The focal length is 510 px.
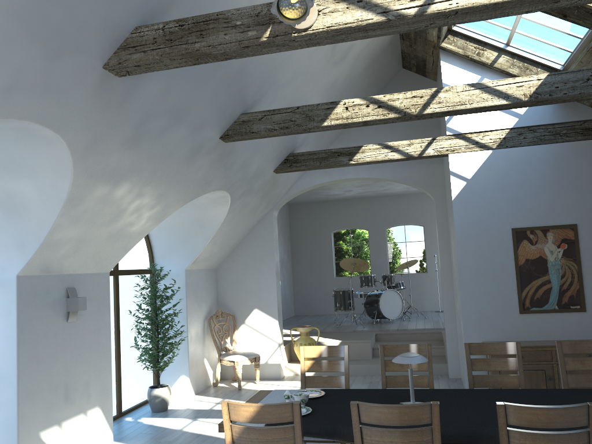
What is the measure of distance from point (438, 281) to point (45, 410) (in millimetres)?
9946

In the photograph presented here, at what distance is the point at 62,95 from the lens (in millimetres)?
3224

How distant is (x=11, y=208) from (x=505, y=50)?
5774mm

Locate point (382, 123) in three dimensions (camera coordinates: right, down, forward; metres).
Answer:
(0.84, -0.96, 4.99)

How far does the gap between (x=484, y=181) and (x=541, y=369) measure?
2313mm

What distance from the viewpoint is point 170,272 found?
7.47 m

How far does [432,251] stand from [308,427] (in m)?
10.1

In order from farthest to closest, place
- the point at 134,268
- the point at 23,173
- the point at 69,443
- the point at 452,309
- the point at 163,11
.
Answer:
the point at 452,309
the point at 134,268
the point at 69,443
the point at 23,173
the point at 163,11

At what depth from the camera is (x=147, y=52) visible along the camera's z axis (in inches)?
127

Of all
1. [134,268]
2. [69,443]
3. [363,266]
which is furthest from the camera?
[363,266]

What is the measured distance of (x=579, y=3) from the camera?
2.81m

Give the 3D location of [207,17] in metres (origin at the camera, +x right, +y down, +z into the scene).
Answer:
(-0.54, -1.26, 3.15)

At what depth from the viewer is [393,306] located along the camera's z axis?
10.7 metres

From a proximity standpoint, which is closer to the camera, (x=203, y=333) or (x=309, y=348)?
(x=309, y=348)

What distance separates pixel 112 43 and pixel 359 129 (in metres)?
5.41

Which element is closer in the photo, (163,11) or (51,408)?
(163,11)

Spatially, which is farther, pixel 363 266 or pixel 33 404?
pixel 363 266

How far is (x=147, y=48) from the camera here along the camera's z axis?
3.23m

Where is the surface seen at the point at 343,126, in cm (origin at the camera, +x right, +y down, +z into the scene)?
(46, -93, 504)

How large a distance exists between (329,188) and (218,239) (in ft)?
14.4

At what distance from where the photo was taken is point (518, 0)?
274 cm

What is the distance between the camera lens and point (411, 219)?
12927 millimetres

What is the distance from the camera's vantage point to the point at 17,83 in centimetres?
290
